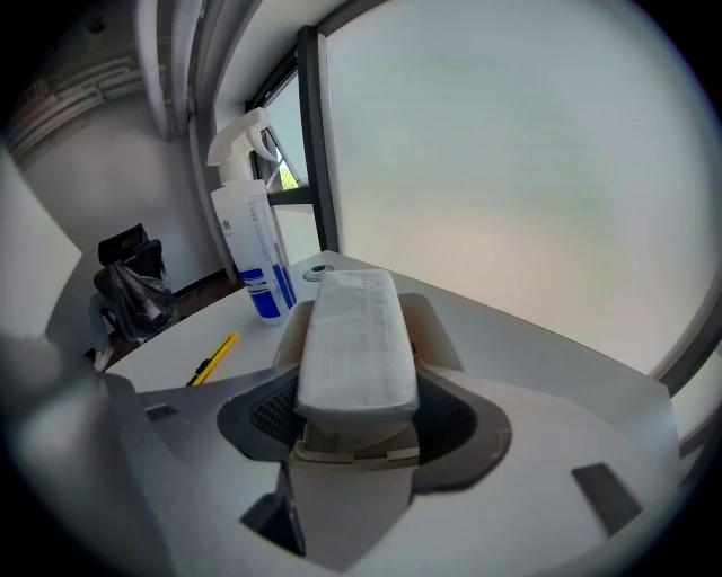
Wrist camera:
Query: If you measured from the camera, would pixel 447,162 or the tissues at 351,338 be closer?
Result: the tissues at 351,338
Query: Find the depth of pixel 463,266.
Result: approx. 21.3in
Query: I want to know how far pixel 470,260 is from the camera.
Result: approx. 20.1in
